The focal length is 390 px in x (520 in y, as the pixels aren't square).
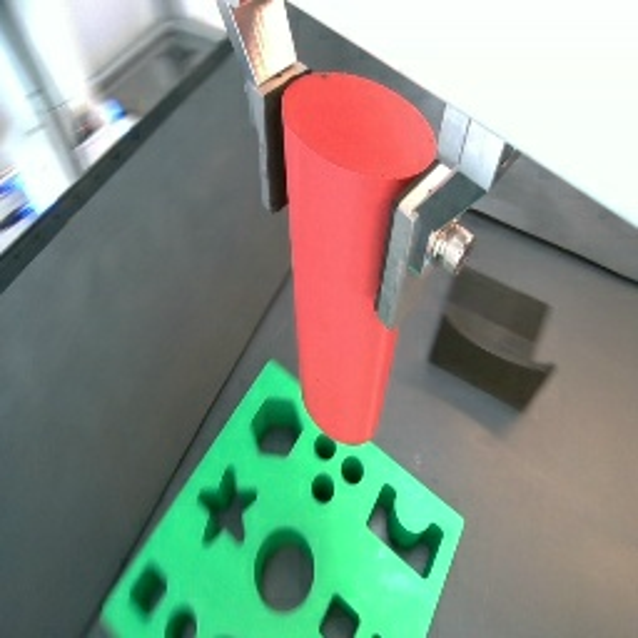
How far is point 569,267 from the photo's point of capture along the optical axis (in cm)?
55.6

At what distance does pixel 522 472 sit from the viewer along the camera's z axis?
425mm

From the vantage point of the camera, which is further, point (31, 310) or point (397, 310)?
point (31, 310)

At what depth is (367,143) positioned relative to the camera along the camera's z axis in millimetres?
133

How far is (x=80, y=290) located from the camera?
0.375 meters

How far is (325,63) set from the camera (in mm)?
631

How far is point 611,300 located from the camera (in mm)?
529

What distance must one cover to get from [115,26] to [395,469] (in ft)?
2.897

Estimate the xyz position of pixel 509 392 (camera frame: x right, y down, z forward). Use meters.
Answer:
(0.230, 0.062, 0.450)

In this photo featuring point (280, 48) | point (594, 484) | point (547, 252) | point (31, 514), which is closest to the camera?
point (280, 48)

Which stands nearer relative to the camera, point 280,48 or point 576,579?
point 280,48

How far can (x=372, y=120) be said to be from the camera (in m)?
0.140

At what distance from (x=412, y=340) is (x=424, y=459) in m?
0.121

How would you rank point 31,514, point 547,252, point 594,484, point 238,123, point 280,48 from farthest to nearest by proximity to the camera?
point 547,252
point 238,123
point 594,484
point 31,514
point 280,48

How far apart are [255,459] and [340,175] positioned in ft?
0.985

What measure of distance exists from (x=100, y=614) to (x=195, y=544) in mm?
115

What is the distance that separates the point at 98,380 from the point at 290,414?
0.637 ft

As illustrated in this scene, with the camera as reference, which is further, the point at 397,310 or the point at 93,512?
the point at 93,512

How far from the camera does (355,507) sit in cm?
36.2

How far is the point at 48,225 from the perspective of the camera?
1.255 ft

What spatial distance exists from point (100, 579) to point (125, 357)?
16.1 cm

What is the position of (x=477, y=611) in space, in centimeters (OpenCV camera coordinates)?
(15.7, 20.6, 36.6)

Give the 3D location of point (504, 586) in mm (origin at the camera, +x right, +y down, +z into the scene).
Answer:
(188, 193, 375)
